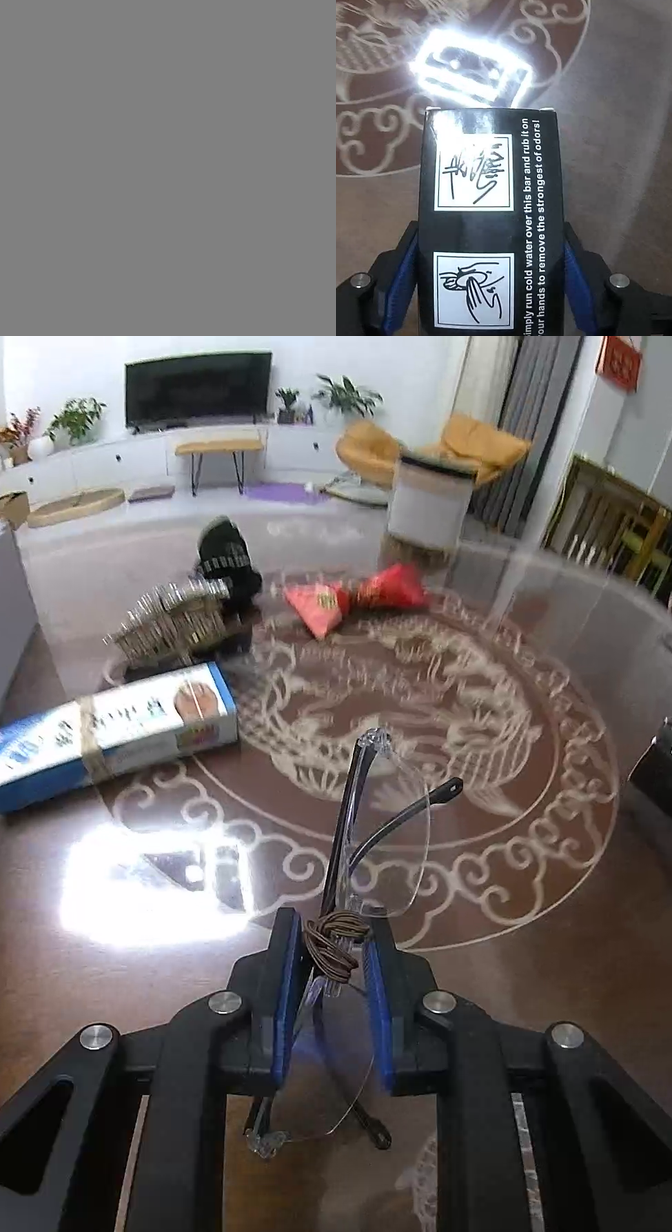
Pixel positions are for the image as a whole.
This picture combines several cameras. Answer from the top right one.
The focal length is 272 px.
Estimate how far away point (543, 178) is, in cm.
10.3
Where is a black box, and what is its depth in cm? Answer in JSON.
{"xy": [490, 225], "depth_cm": 9.8}
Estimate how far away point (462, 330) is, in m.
0.086
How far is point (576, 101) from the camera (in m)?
0.168
